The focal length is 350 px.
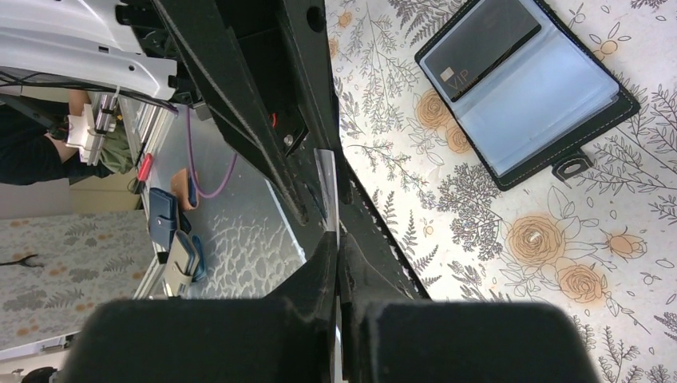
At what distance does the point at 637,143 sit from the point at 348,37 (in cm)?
30.2

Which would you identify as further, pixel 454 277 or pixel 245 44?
pixel 454 277

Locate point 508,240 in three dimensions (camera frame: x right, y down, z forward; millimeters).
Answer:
(136, 37, 280)

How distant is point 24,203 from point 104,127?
4.366 ft

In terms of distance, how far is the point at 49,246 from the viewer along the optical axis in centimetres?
186.5

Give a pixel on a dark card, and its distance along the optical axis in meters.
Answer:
(487, 44), 0.290 meters

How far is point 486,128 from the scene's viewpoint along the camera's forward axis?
0.939 ft

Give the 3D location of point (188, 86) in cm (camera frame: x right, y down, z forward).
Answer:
(-16.9, -12.0, 37.7)

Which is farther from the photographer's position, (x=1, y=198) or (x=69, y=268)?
(x=1, y=198)

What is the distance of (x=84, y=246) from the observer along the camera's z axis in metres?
1.949

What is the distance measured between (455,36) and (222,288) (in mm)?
512

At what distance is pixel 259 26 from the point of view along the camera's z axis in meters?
0.152

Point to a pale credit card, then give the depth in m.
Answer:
(327, 171), 0.151 m

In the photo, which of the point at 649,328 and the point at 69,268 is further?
the point at 69,268

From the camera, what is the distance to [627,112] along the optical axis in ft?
0.746

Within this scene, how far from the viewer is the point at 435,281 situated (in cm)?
32.3

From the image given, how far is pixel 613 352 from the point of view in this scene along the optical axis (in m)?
0.232

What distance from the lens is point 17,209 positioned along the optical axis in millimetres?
1949

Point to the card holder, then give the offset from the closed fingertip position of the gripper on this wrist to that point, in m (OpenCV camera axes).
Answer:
(551, 104), offset (0.156, -0.086, 0.105)

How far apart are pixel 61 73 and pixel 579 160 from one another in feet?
1.525
